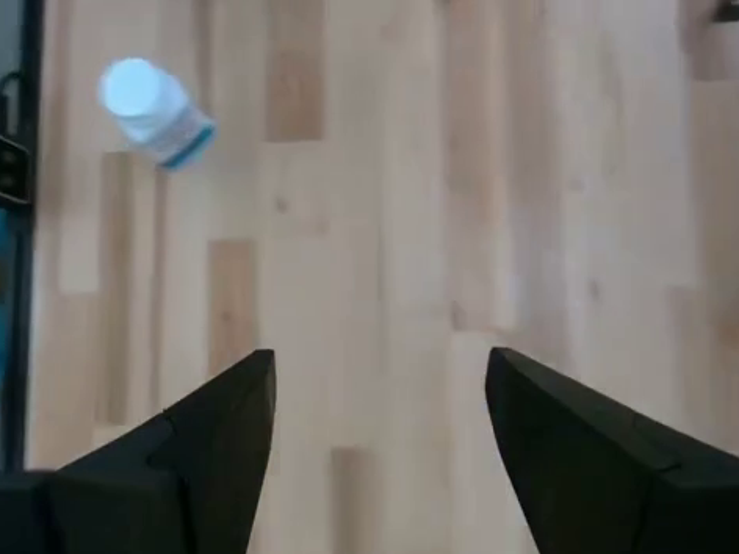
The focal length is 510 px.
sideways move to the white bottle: Left by 12 centimetres
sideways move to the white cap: Left by 13 centimetres
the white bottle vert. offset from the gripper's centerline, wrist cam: Up by 4 centimetres
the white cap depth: 31 centimetres
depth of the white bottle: 33 centimetres
